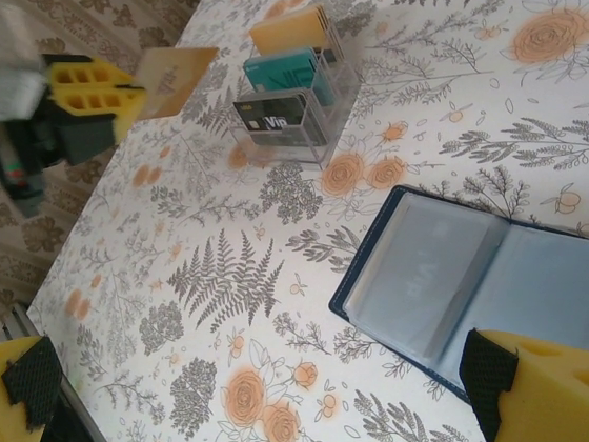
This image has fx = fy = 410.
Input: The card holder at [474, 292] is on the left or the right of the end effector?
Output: right
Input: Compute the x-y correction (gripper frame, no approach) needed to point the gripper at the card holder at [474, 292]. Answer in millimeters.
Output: 123 right, 74 down
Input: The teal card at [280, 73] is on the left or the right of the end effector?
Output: right
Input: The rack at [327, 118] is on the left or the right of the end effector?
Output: right
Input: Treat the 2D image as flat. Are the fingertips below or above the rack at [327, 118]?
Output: below
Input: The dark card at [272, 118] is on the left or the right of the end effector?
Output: right
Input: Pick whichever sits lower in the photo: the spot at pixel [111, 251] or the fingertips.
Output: the fingertips
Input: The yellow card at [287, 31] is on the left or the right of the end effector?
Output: right
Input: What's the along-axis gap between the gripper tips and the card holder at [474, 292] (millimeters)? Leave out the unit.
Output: 115
